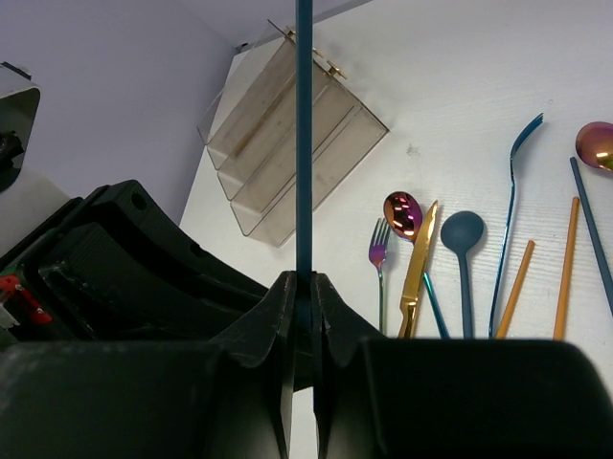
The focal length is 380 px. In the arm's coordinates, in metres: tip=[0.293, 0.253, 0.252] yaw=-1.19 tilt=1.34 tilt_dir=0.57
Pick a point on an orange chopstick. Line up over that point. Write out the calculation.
Orange chopstick: at (565, 286)
Going straight down, the gripper lands at: (494, 341)
Offset right in the picture: about 0.061 m
Offset up in the picture: about 0.037 m
Picture right, in the arm's axes = (cos(yaw), sin(yaw)) = (cos(-1.19), sin(-1.19)) = (0.372, -0.928)
Picture up, in the arm's axes = (-sin(yaw), cos(yaw)) = (0.928, 0.372)
Move = offset right * picture right + offset up * picture up = 0.061 * (0.372, -0.928) + 0.037 * (0.928, 0.372) = (0.057, -0.043) m
New position = tip + move = (0.293, 0.253) + (0.057, -0.043) = (0.350, 0.210) m
Length of the move = sqrt(0.057^2 + (-0.043)^2) = 0.071 m
Already lined up (within 0.02 m)? 0.071 >= 0.02, so no
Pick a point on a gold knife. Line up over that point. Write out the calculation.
Gold knife: at (409, 301)
Going straight down, the gripper lands at: (494, 341)
Offset right in the picture: about -0.071 m
Offset up in the picture: about 0.045 m
Picture right, in the arm's axes = (cos(yaw), sin(yaw)) = (cos(-1.19), sin(-1.19)) = (0.372, -0.928)
Picture up, in the arm's axes = (-sin(yaw), cos(yaw)) = (0.928, 0.372)
Move = offset right * picture right + offset up * picture up = -0.071 * (0.372, -0.928) + 0.045 * (0.928, 0.372) = (0.015, 0.083) m
New position = tip + move = (0.293, 0.253) + (0.015, 0.083) = (0.308, 0.336) m
Length of the move = sqrt(0.015^2 + 0.083^2) = 0.084 m
Already lined up (within 0.02 m)? 0.084 >= 0.02, so no
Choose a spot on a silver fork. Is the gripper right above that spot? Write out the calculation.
Silver fork: at (377, 249)
Going straight down, the gripper lands at: (494, 341)
Offset right in the picture: about -0.096 m
Offset up in the picture: about 0.104 m
Picture right, in the arm's axes = (cos(yaw), sin(yaw)) = (cos(-1.19), sin(-1.19)) = (0.372, -0.928)
Picture up, in the arm's axes = (-sin(yaw), cos(yaw)) = (0.928, 0.372)
Move = offset right * picture right + offset up * picture up = -0.096 * (0.372, -0.928) + 0.104 * (0.928, 0.372) = (0.061, 0.128) m
New position = tip + move = (0.293, 0.253) + (0.061, 0.128) = (0.354, 0.381) m
Length of the move = sqrt(0.061^2 + 0.128^2) = 0.142 m
Lined up (within 0.02 m)? 0.142 >= 0.02, so no
